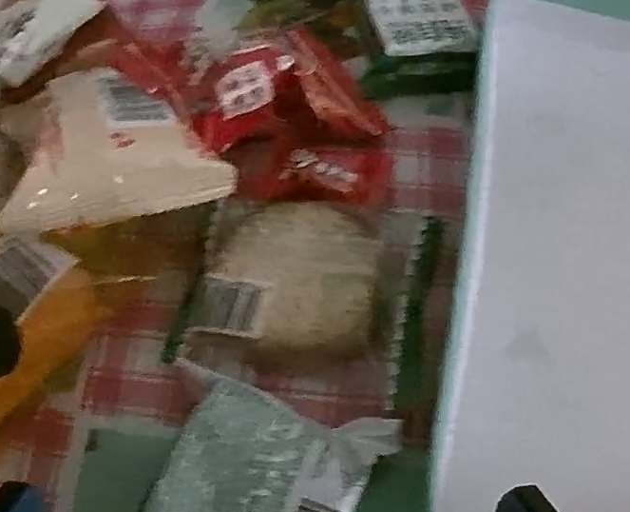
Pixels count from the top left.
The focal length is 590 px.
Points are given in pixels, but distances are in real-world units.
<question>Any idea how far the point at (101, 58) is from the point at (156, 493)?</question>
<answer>18.7 centimetres</answer>
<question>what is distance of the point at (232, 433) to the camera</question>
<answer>14.0 centimetres</answer>
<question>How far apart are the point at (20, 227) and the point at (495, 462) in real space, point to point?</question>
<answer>15.0 centimetres</answer>
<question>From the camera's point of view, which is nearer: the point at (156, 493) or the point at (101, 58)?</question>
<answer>the point at (156, 493)</answer>
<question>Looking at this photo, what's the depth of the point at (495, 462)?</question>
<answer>15.5 centimetres</answer>
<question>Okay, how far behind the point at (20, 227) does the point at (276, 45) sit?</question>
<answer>5.9 centimetres</answer>
